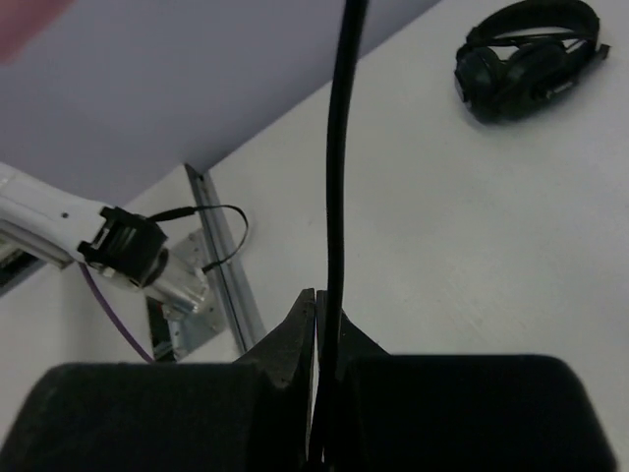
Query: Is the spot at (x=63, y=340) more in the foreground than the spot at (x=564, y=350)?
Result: no
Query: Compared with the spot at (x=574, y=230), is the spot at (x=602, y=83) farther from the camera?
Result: yes
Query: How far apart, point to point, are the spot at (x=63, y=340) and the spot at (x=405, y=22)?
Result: 81 centimeters
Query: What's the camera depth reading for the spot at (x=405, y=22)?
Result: 71 centimeters
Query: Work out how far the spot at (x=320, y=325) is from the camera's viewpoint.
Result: 11 centimeters
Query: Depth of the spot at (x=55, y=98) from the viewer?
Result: 59 centimeters
